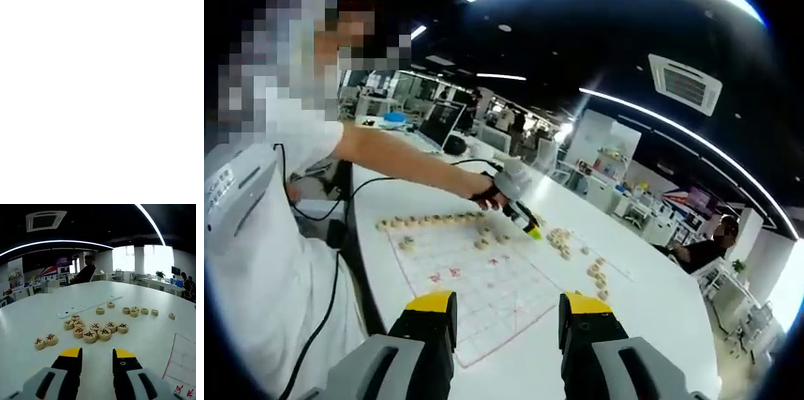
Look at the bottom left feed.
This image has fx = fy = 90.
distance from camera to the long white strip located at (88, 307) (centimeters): 30.7
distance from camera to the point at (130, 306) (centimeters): 30.5
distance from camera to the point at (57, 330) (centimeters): 18.3
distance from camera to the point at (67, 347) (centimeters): 13.6
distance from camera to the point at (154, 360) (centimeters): 9.5
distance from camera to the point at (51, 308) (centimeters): 31.0
